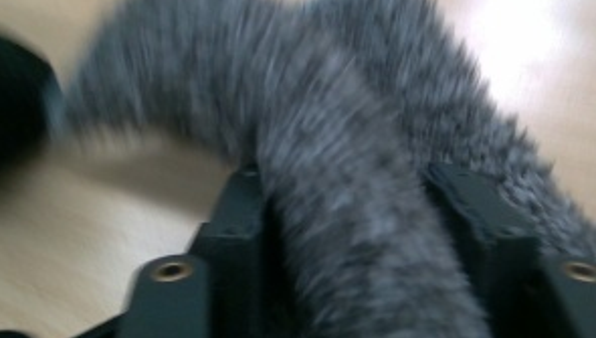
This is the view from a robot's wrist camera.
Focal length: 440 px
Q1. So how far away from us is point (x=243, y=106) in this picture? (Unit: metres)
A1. about 0.096 metres

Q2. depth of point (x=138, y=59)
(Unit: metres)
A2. about 0.105 metres

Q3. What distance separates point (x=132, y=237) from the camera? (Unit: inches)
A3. about 4.8 inches

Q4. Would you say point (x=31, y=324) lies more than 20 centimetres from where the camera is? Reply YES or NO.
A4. NO

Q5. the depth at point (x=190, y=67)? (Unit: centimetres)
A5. about 10.0 centimetres

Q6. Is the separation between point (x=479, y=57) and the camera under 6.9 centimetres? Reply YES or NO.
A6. NO

